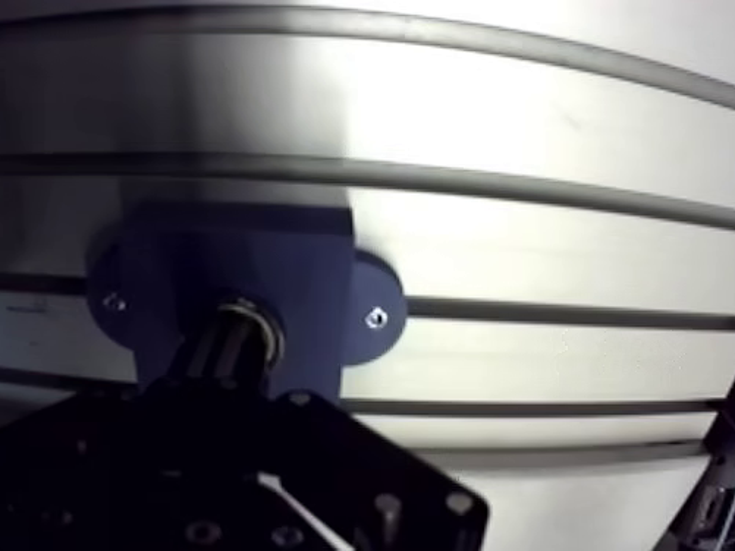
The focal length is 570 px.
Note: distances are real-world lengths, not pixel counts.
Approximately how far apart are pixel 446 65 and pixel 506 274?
8.1 cm

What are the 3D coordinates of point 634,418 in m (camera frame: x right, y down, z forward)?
(0.132, 0.069, 0.248)

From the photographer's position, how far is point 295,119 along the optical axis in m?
0.176

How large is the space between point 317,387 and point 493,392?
8.2cm

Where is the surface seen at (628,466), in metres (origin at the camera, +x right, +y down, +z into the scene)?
(0.133, 0.095, 0.250)

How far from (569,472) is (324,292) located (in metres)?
0.159

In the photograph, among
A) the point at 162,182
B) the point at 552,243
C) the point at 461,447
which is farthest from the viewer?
the point at 461,447

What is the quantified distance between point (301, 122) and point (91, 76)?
73 millimetres

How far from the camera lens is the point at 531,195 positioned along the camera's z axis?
198mm

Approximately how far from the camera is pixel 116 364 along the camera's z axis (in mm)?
216

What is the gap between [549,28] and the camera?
0.166 m

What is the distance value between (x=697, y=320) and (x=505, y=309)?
10.0 centimetres

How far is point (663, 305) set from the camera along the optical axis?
21.9 centimetres

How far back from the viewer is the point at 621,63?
17.8cm

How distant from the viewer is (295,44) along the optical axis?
0.165 m

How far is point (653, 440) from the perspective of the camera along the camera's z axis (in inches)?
10.13

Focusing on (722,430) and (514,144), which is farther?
(722,430)

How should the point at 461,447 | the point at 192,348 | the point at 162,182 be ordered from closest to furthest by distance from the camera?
1. the point at 192,348
2. the point at 162,182
3. the point at 461,447

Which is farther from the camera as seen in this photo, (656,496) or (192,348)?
(656,496)

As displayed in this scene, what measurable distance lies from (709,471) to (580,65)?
9.29 inches

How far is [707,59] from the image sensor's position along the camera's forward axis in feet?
0.562

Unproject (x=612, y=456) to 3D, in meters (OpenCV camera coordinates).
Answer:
(0.124, 0.090, 0.253)
